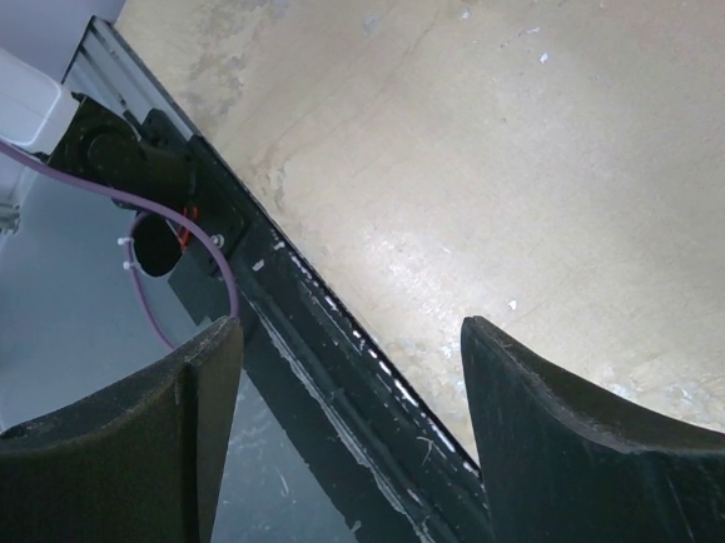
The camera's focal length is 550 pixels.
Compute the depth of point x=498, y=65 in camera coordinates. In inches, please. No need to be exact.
15 inches

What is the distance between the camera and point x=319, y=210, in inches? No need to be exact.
18 inches

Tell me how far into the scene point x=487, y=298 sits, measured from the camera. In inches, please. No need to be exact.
15 inches

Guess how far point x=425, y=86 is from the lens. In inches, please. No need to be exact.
16 inches

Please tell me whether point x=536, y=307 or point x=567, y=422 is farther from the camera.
Point x=536, y=307

